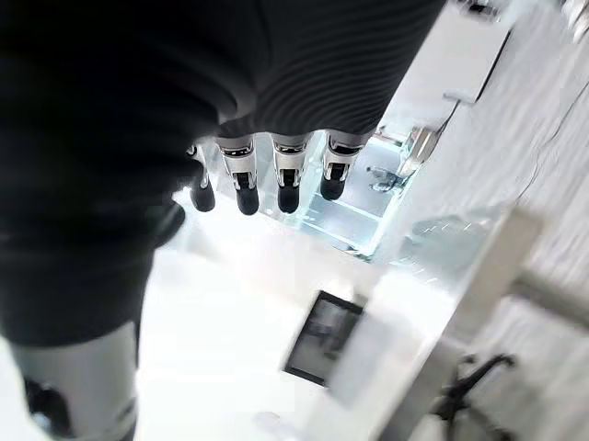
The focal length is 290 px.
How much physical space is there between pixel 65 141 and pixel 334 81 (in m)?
0.06

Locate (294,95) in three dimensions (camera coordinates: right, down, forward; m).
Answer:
(0.004, -0.035, 0.073)

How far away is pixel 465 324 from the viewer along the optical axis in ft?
1.04

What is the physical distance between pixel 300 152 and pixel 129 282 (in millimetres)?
100

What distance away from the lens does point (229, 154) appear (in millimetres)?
145

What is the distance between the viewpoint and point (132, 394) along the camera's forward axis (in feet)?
0.23

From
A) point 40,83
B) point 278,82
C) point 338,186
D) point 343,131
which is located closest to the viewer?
point 40,83

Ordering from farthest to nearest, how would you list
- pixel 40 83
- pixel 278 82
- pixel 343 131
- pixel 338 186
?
1. pixel 338 186
2. pixel 343 131
3. pixel 278 82
4. pixel 40 83

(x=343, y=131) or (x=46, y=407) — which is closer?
(x=46, y=407)

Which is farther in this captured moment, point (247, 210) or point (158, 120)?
point (247, 210)

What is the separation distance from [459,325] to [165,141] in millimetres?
361

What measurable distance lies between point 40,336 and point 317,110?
0.267ft

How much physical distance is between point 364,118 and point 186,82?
0.192ft

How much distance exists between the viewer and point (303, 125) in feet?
0.29

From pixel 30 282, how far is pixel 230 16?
0.186 feet

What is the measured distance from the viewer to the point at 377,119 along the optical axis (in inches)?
3.71

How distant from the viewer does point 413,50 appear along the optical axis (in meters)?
0.07

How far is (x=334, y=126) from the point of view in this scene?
93 mm

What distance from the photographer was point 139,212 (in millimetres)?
55

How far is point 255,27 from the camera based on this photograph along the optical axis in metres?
0.05

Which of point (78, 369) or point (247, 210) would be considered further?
point (247, 210)

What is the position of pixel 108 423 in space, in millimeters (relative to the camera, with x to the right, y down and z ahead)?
(-38, 41, 64)

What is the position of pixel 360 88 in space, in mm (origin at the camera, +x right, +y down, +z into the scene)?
(21, -38, 75)
